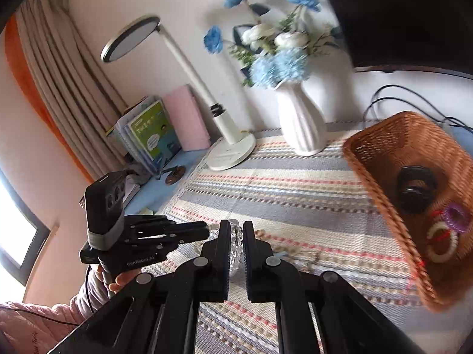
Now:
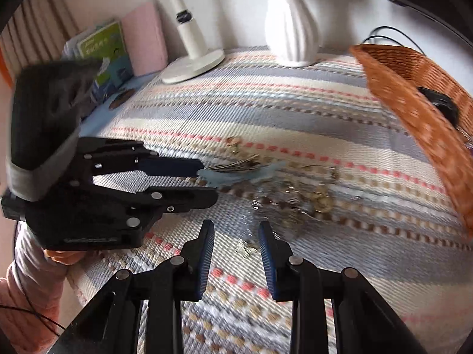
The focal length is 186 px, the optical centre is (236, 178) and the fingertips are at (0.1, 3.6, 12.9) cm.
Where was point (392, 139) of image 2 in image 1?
[369, 224]
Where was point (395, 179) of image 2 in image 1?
[360, 258]
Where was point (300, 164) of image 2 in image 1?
[297, 250]
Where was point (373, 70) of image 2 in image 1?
[356, 166]
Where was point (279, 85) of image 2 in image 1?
[294, 180]
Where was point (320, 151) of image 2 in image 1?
[312, 241]
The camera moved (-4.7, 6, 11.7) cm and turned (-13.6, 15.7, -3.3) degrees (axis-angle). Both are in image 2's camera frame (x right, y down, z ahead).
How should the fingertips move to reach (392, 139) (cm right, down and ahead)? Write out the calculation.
In image 1: (369, 224)
Lens distortion: too large to triangulate
Estimated depth ≈ 14.7 cm
Right of the camera ≈ 17.2 cm
Down from the camera ≈ -4.3 cm
Offset = (right, down, depth) - fingertips = (17.2, -4.3, 14.7) - (0.1, 3.6, 12.9) = (17.1, -7.9, 1.8) cm
Would the fingertips close on that exact spot? no
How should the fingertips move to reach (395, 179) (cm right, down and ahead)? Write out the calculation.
In image 1: (360, 258)
Lens distortion: too large to triangulate
Estimated depth ≈ 12.5 cm
Right of the camera ≈ 14.7 cm
Down from the camera ≈ 0.1 cm
Offset = (right, down, depth) - fingertips = (14.7, 0.1, 12.5) - (0.1, 3.6, 12.9) = (14.6, -3.5, -0.4) cm
Would the fingertips close on that exact spot? no
